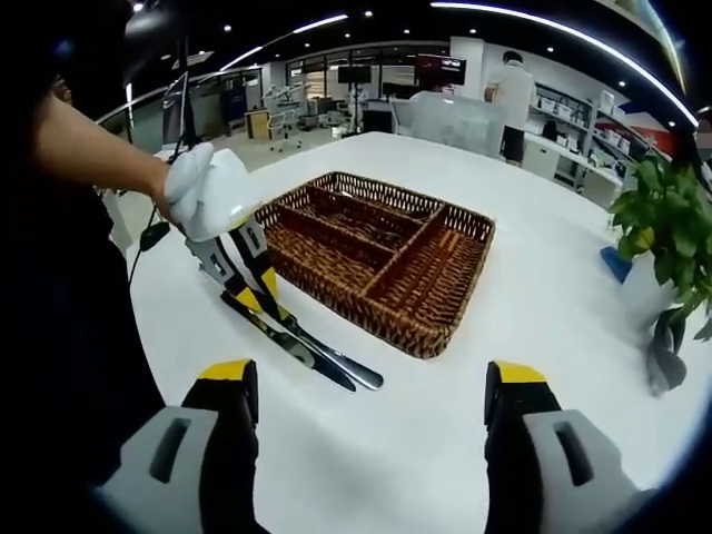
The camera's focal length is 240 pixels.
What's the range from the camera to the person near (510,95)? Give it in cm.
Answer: 143.4 cm
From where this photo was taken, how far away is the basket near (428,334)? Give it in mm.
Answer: 204 mm
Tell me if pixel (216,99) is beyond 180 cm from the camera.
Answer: yes
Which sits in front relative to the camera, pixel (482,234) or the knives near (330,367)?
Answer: the knives near (330,367)
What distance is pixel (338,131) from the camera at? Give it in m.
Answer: 4.090 m
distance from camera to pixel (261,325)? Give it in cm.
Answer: 26.2 cm
